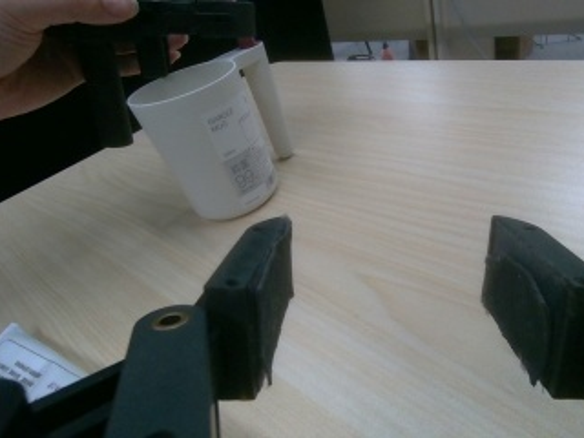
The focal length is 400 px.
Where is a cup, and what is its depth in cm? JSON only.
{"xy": [194, 112], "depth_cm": 24.2}
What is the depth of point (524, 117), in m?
0.32
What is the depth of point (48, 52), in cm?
25.4
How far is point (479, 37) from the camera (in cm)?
152.0
